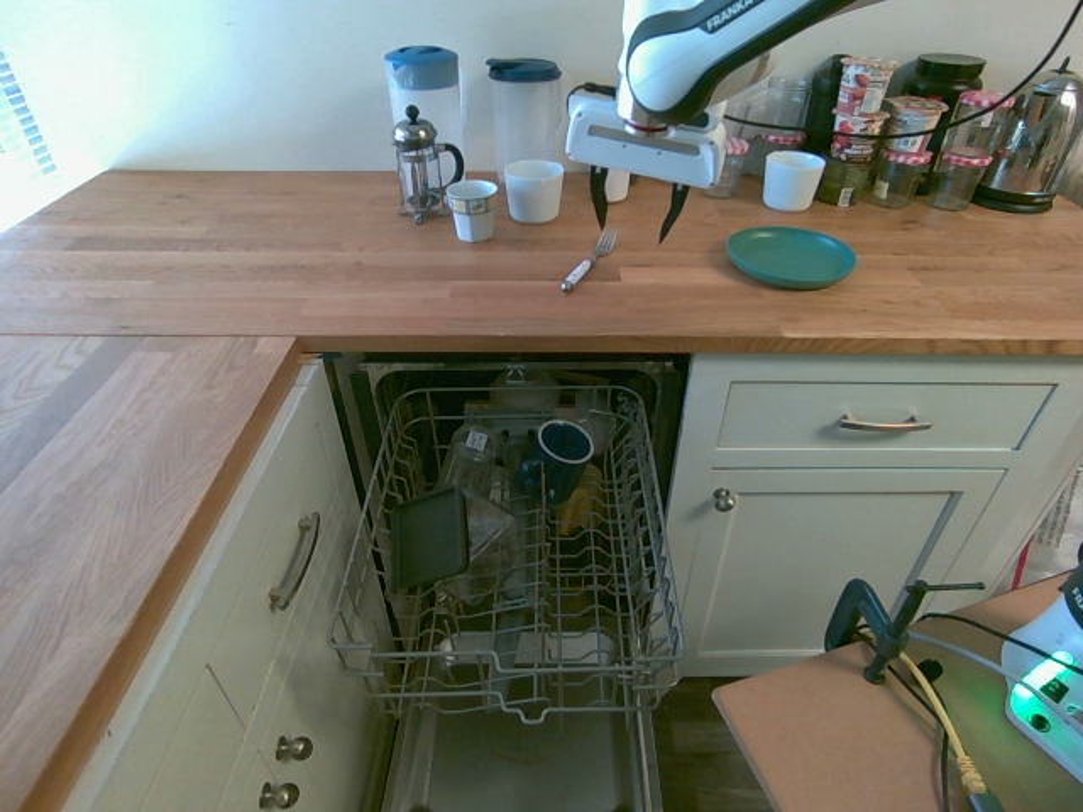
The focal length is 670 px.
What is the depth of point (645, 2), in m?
0.690
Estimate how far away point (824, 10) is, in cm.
52.4
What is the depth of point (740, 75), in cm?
65.4
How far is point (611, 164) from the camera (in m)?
0.856
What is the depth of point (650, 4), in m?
0.688
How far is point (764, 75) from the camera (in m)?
0.692
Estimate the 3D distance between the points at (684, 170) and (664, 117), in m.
0.182
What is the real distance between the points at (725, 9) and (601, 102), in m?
0.270
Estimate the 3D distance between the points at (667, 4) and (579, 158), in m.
0.219
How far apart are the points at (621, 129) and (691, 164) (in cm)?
9.6
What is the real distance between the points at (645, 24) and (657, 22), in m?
0.016
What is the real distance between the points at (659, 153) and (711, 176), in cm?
7.1
